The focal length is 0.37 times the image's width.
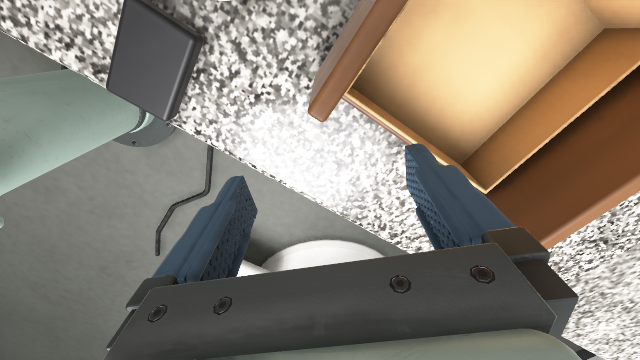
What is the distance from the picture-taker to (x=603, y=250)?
357 millimetres

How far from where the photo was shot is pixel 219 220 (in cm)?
11.5

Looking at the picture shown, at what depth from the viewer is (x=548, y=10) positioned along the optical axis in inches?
7.89

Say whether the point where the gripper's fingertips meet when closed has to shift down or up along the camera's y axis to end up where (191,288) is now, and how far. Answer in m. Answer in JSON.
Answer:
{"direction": "down", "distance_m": 0.029}

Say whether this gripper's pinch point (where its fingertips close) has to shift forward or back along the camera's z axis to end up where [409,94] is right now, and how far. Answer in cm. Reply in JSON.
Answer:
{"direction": "forward", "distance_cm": 8.1}

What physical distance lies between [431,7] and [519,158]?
14.4 centimetres

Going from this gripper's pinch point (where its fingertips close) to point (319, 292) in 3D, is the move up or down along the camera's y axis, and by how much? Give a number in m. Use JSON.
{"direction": "down", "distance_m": 0.026}

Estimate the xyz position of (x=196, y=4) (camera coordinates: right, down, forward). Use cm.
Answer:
(-10.7, -15.2, 21.9)

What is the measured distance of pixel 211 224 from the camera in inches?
4.44

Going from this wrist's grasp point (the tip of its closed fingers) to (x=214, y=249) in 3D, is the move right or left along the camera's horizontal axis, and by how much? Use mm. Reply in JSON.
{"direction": "left", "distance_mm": 47}

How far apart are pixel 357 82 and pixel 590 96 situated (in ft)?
0.574

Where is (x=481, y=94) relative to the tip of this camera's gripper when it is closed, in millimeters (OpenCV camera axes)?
(146, -80, 80)

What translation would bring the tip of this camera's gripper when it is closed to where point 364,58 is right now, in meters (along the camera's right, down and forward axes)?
(0.018, -0.059, -0.032)

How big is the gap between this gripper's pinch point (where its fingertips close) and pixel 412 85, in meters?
0.141

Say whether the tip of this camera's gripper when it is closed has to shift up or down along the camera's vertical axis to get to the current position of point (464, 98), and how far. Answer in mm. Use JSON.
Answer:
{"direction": "up", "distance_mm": 76}

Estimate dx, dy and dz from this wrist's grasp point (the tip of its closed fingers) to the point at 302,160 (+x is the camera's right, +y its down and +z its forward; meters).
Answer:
(-0.024, -0.023, 0.140)

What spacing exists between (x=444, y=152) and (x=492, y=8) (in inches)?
4.90

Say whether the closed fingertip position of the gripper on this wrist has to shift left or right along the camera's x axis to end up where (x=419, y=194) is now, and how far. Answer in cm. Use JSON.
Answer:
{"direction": "right", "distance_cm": 4.6}

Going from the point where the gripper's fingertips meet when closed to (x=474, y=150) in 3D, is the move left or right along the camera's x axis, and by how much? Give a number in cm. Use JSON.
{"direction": "right", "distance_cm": 15.7}

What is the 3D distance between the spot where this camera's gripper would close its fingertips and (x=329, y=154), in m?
0.139
